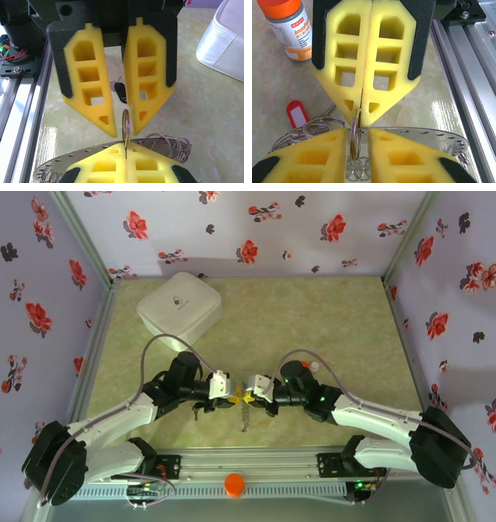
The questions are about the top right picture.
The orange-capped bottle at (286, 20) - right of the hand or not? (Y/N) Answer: N
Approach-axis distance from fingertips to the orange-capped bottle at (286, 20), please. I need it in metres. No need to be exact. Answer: ~0.17 m
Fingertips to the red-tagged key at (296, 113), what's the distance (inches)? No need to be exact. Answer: ~7 in
